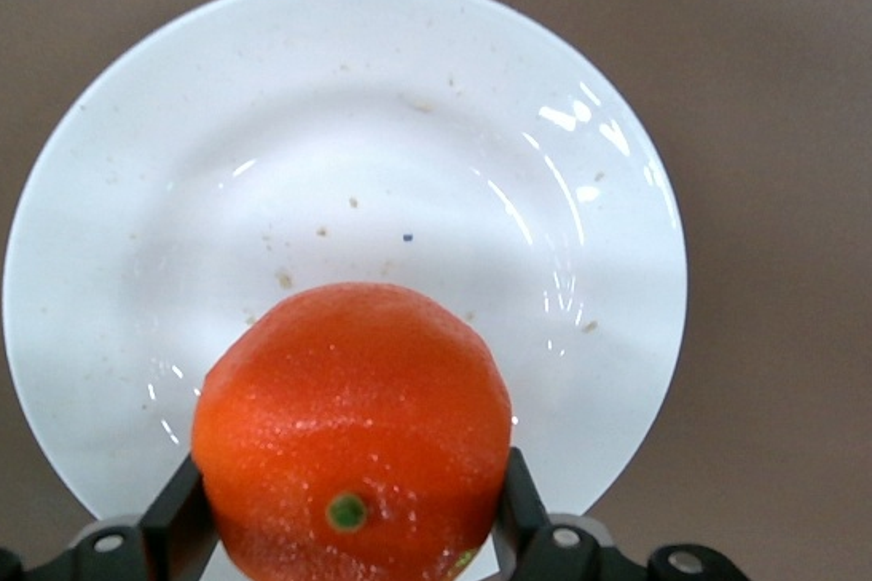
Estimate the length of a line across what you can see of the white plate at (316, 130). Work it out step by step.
True size ≈ 22.0 cm
Opposite edges: (8, 247), (682, 242)
Size in pixels = √((682 − 8)² + (247 − 242)²) = 674 px
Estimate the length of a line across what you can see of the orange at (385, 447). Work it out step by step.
True size ≈ 7.2 cm
Opposite edges: (192, 447), (507, 447)
Size in pixels = 507 − 192 = 315 px
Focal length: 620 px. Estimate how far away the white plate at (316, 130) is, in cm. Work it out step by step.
Depth = focal length × true size ÷ size in pixels = 620 × 22.0 ÷ 674 = 20.2 cm
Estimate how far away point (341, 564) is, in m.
0.13
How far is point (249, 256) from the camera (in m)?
0.23
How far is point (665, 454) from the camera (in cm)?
27.6
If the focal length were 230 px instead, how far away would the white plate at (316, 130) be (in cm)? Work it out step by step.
Depth = focal length × true size ÷ size in pixels = 230 × 22.0 ÷ 674 = 7.5 cm
